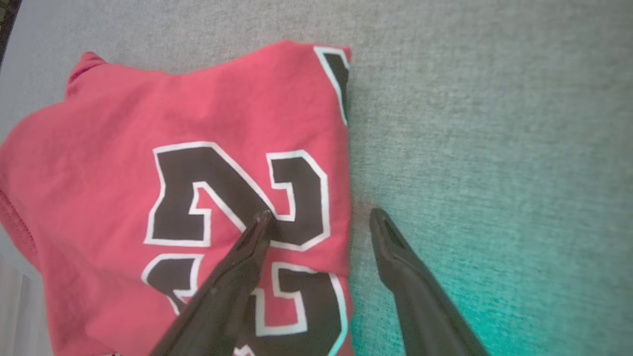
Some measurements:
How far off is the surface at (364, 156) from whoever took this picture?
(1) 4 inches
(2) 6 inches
1
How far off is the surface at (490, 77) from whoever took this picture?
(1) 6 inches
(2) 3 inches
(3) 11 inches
2
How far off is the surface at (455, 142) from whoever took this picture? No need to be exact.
3 inches
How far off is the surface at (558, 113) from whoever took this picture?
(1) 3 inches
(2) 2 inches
1
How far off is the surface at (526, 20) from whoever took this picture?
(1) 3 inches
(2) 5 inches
1
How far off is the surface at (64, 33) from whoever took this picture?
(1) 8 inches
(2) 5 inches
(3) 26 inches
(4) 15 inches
1
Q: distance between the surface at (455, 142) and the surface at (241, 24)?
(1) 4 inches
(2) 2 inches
1
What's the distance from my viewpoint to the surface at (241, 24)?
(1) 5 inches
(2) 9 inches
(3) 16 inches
1
